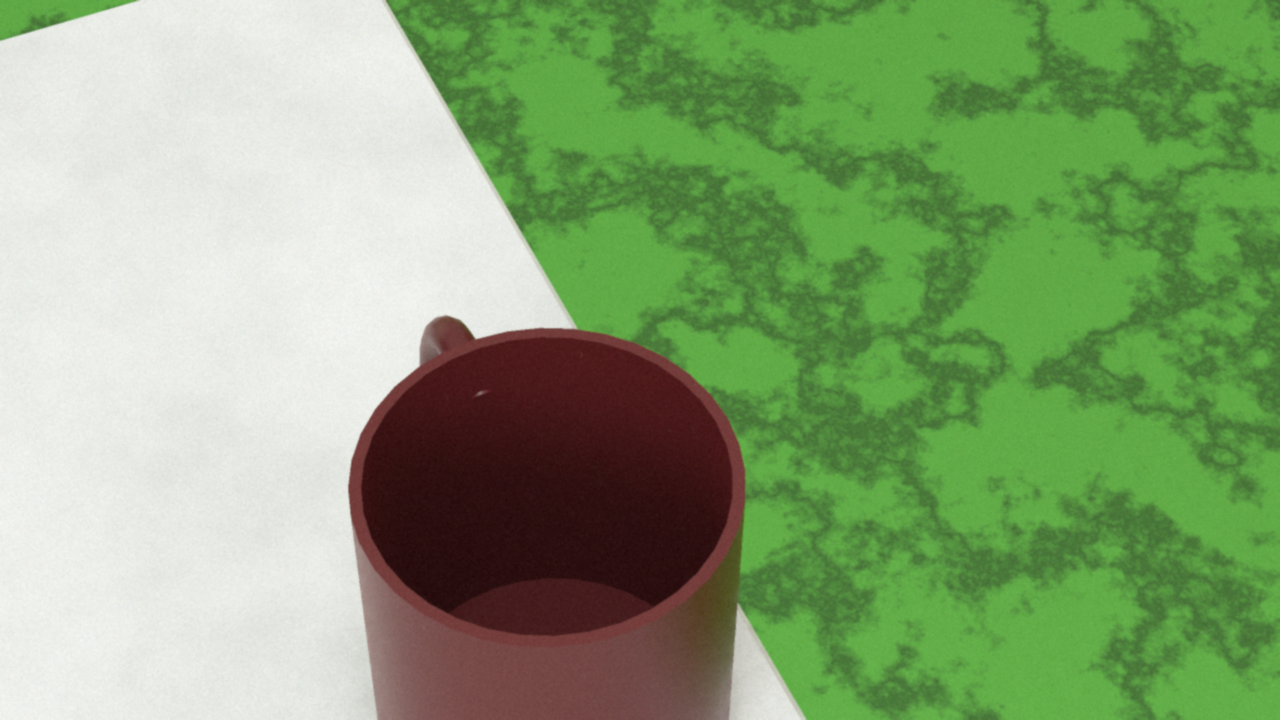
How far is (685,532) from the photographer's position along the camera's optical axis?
2.093ft

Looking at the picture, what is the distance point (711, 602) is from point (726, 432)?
0.137 ft

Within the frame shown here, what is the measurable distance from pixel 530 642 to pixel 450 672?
0.088 feet

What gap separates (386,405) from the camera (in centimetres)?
59.0

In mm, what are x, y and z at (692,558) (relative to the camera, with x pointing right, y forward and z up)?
(14, 643, -51)

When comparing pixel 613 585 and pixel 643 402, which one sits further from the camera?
pixel 613 585

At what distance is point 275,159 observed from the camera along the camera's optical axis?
788 millimetres

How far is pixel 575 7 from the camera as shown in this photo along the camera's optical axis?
1.88 meters

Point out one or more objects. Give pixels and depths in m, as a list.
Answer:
- mug (548, 533): 0.667 m

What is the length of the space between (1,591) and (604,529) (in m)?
0.17

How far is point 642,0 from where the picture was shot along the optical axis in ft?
6.18

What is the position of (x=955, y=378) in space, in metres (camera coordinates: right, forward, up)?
(0.209, 1.654, -0.012)

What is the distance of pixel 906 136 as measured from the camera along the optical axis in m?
1.80

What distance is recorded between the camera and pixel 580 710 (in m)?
0.57

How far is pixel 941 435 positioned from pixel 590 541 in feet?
3.21

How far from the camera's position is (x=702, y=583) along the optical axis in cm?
55.9

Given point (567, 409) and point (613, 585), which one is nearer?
point (567, 409)
